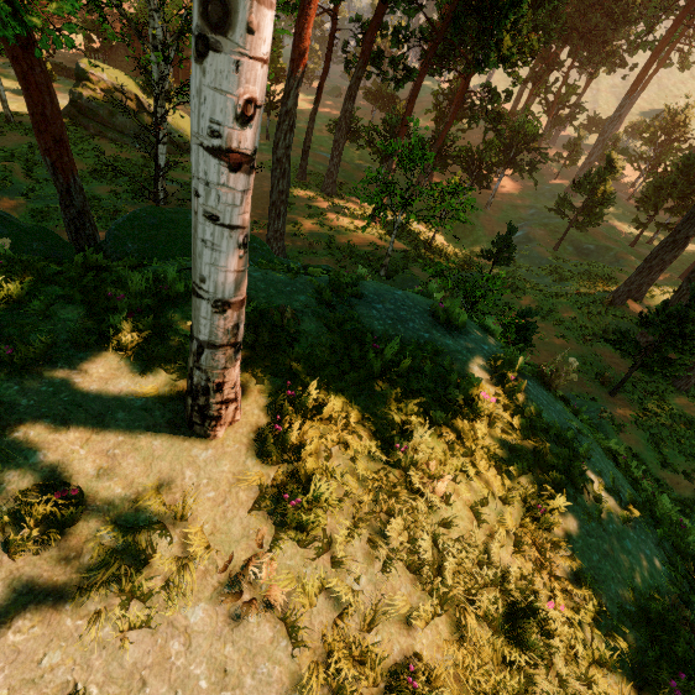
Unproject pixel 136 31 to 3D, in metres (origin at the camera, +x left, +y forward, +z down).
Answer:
(8.96, 16.52, -13.49)

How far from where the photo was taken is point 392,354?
16.9 ft

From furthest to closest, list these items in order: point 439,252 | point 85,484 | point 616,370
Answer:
point 439,252, point 616,370, point 85,484

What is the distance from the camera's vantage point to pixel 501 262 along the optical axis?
22.7 meters

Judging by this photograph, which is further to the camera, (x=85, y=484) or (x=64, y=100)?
(x=64, y=100)

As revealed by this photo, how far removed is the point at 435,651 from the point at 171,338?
4084mm

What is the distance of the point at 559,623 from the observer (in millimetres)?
3832

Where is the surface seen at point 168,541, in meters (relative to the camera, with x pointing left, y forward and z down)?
(1.44, 3.33, 1.56)

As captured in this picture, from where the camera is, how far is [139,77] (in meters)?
46.4

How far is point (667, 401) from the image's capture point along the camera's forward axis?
62.1 feet

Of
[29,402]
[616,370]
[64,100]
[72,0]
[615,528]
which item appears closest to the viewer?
[29,402]

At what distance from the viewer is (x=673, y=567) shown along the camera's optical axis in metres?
5.43

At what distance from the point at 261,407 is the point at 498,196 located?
4739 centimetres

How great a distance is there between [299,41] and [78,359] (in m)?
16.9

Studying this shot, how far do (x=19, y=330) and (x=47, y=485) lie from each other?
1.89 meters

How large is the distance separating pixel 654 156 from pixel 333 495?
222 ft

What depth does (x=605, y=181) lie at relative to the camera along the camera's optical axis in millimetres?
31604

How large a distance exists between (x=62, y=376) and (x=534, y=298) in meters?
24.7

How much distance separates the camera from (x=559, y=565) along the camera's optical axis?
4316 mm

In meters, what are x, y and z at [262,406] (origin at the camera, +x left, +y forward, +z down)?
(0.93, 4.44, 0.64)

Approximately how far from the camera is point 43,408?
12.1ft

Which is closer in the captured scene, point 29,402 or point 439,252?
point 29,402
